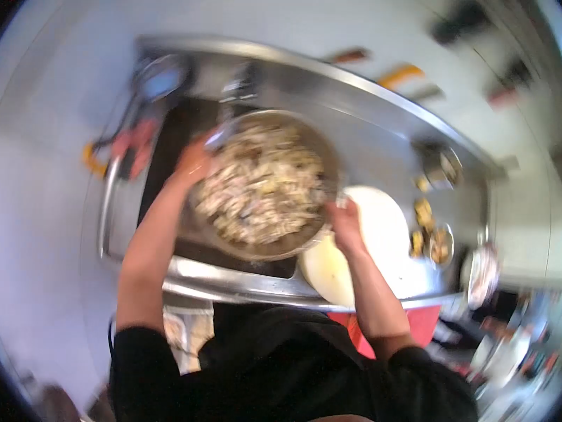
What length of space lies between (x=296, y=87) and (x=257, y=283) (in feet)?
2.31

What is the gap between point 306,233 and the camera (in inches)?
21.83

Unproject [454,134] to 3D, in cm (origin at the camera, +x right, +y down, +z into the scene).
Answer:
(67.7, -28.9, 60.7)

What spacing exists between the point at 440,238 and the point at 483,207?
0.51 metres

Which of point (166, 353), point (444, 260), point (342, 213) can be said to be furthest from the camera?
point (444, 260)

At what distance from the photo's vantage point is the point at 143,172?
0.55 metres

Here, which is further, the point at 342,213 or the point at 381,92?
the point at 381,92

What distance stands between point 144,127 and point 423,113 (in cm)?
89.8

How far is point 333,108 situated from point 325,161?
34.9 centimetres

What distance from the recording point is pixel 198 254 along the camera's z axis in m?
0.69

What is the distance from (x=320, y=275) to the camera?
57.2cm

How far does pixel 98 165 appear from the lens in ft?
1.59

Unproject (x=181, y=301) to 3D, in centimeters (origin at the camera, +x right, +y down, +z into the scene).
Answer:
(-42.7, 38.9, 79.6)

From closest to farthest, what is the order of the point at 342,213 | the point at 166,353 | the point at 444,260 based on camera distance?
the point at 342,213 < the point at 166,353 < the point at 444,260

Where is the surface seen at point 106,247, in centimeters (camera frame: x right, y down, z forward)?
(-56.2, 12.7, 52.3)

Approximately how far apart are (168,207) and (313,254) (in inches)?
14.73

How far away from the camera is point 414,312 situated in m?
1.03

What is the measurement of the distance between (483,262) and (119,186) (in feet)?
4.68

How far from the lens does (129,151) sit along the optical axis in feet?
1.69

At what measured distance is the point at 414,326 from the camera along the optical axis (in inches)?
41.18

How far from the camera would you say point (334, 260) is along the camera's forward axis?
22.89 inches

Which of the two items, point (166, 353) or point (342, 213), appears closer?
point (342, 213)
